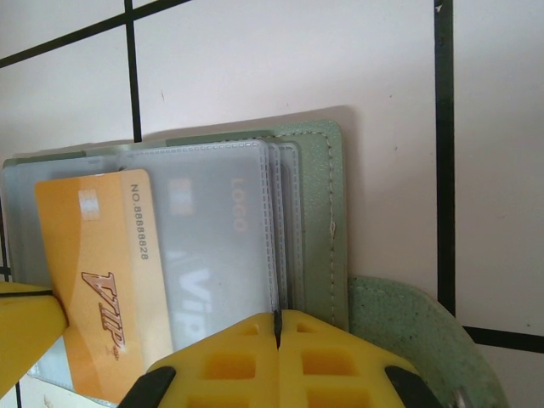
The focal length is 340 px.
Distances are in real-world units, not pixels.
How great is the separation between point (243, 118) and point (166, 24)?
0.147 feet

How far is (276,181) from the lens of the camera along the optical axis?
0.090 metres

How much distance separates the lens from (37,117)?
0.482 feet

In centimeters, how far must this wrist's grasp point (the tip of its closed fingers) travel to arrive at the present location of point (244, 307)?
1.2

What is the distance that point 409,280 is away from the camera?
8.5 cm

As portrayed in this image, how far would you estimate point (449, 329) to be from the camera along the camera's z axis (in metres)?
0.079

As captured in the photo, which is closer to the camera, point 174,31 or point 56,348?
point 174,31

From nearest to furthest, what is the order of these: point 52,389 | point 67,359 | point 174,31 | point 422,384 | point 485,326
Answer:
point 422,384
point 485,326
point 174,31
point 67,359
point 52,389

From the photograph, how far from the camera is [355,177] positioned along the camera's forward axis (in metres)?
0.088

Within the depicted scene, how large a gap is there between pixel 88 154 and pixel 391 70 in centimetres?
10.6

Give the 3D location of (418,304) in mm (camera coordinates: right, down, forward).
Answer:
(36, 24, 83)

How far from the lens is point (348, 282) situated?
0.090m

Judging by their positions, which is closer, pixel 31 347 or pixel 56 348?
pixel 31 347

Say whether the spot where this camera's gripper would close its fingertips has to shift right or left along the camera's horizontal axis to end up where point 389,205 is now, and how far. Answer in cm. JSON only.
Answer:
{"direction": "right", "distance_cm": 2.8}

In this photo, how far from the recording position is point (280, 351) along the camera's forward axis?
68 mm

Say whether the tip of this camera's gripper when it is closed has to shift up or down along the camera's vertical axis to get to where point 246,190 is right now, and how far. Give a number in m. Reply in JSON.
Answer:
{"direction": "up", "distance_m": 0.039}

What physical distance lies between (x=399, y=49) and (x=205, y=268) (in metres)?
0.079

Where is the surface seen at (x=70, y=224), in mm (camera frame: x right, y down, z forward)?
(-72, 6, 119)

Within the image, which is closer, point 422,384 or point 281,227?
point 422,384

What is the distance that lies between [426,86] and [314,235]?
0.046m

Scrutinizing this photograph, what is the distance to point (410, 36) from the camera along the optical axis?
8.0 cm

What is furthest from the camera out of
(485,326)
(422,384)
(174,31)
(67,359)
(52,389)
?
(52,389)

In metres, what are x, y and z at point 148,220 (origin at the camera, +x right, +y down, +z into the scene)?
(-0.040, 0.004, 0.107)

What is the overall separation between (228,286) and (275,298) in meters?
0.015

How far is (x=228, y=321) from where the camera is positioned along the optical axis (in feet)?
0.331

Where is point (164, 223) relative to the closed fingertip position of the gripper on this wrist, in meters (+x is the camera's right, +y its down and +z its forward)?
(-0.036, -0.030, 0.012)

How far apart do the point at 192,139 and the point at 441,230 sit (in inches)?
3.06
